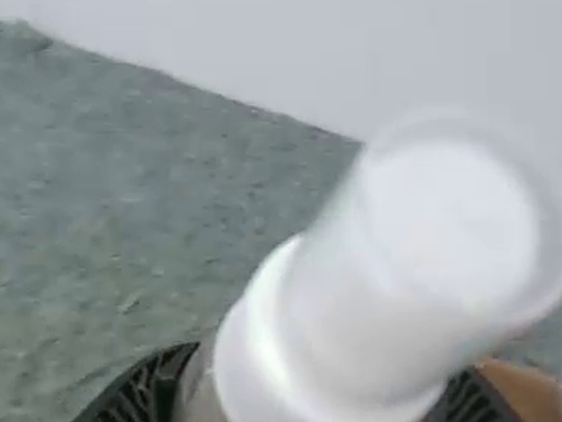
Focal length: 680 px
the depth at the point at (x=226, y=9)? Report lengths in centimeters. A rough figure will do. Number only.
57
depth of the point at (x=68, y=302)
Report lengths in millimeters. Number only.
413
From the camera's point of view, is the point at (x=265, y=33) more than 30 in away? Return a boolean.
False
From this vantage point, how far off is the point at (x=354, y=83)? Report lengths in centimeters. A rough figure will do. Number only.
57
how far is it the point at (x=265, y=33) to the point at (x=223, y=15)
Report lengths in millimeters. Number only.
39
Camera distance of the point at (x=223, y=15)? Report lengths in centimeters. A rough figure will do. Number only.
58
